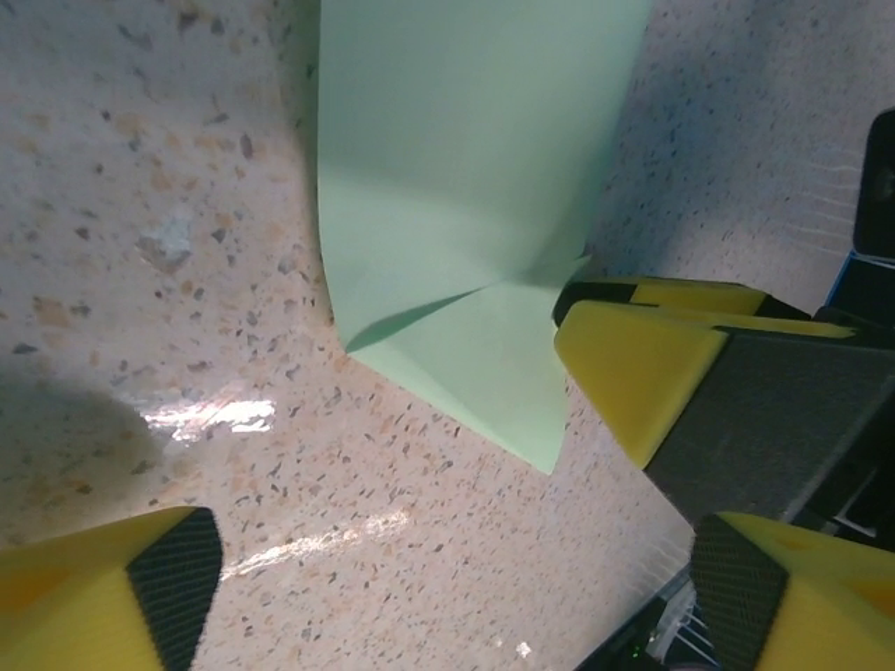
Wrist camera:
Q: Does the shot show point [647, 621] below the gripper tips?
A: Yes.
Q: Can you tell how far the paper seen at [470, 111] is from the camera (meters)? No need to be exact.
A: Approximately 0.12 m.
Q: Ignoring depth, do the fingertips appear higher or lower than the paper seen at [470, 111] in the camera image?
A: Lower.
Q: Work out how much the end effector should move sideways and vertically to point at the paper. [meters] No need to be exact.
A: 0.00 m right and 0.06 m up.
